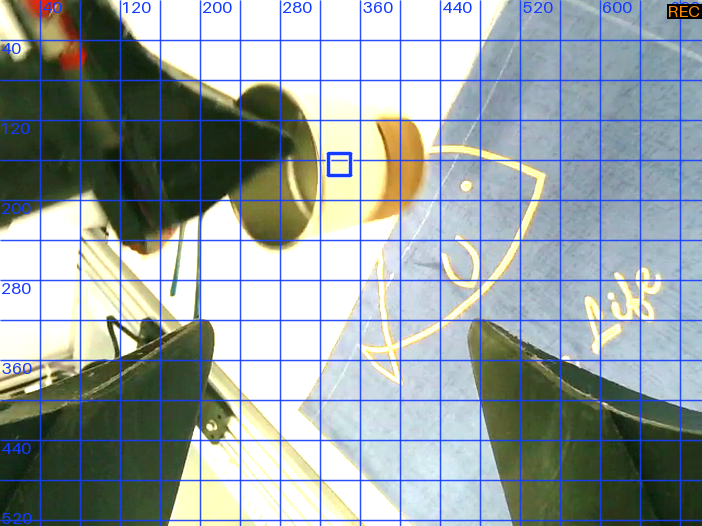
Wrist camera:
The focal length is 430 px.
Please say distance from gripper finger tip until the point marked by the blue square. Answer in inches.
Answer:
2.7
